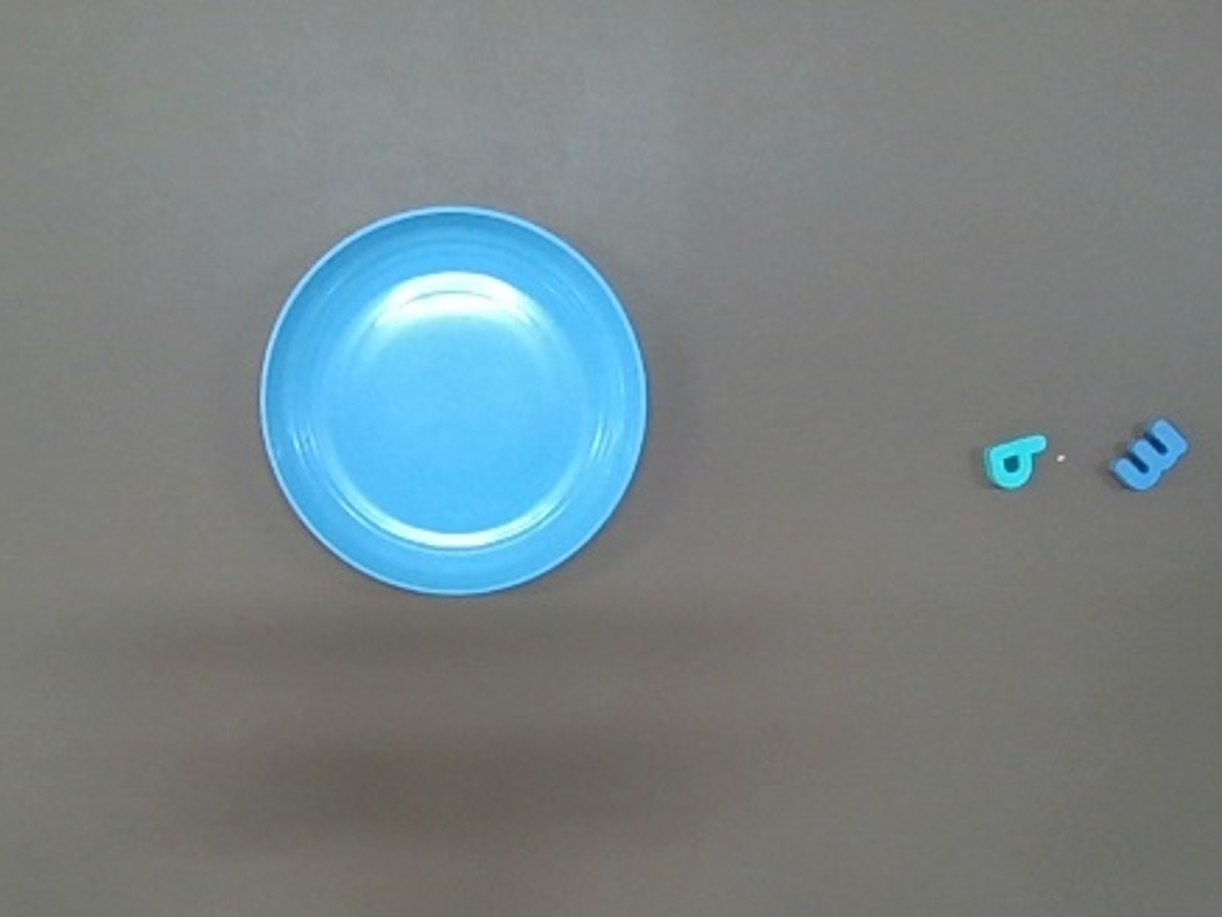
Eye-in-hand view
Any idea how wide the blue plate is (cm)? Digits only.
19.7
